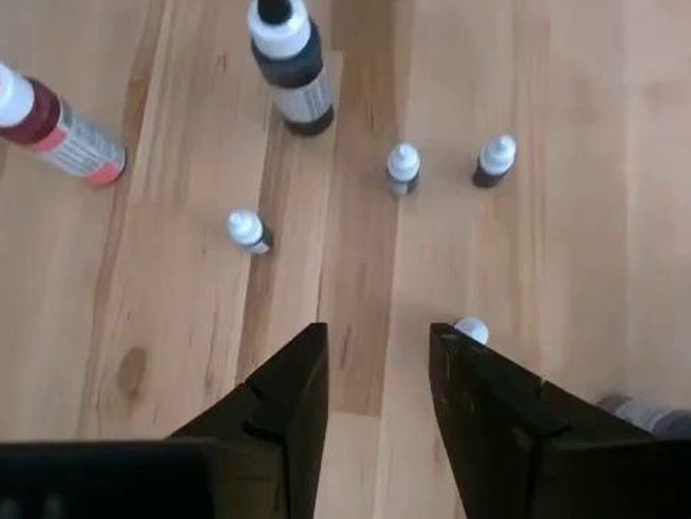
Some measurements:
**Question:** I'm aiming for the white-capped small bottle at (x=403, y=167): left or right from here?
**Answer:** Hmm, right.

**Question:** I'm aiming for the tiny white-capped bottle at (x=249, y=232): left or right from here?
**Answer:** Hmm, left.

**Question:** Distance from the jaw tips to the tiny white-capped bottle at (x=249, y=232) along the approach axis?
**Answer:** Approximately 14.7 cm.

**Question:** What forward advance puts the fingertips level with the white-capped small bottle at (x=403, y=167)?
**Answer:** 15.6 cm or so.

